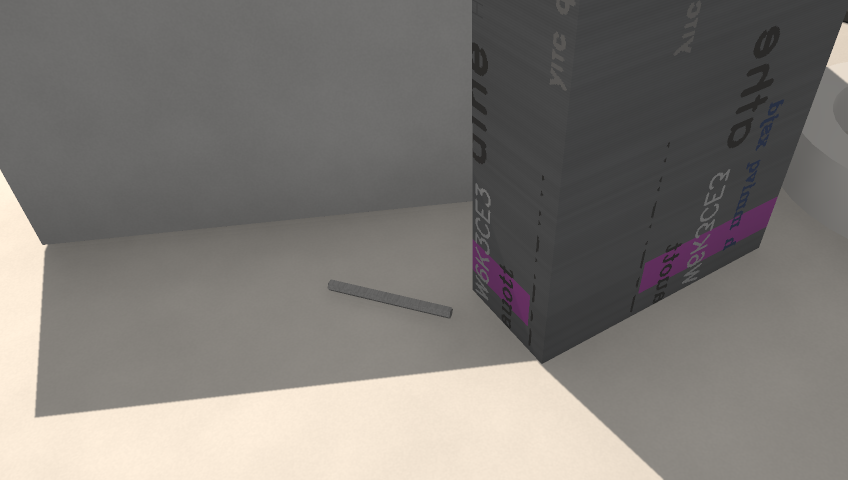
Which has the lower depth value, the spot at pixel (259, 400) or the spot at pixel (241, 206)? -> the spot at pixel (259, 400)
Checking: how far is the spot at pixel (440, 165) from my camera right now? A rough figure will do. -> Somewhere near 0.24 m.
What's the length of the vector from the spot at pixel (627, 233) to the spot at pixel (440, 165)? A rough figure will do. -> Looks like 0.08 m.
If you measured straight from the spot at pixel (526, 239) to the spot at pixel (548, 275) with a ruler, what would you get? A rough figure will do. -> Estimated: 0.01 m.
What's the distance from my viewpoint to the spot at pixel (681, 222)? A rough figure will do. -> It's about 0.19 m away.
So is the spot at pixel (548, 275) further from the camera than 0.1 m, would you say? -> Yes.
How far back from the lens is the spot at pixel (526, 239)? A rough figure will do. -> 0.18 m.
The spot at pixel (627, 233) — depth? A rough figure will do. -> Looks like 0.18 m.
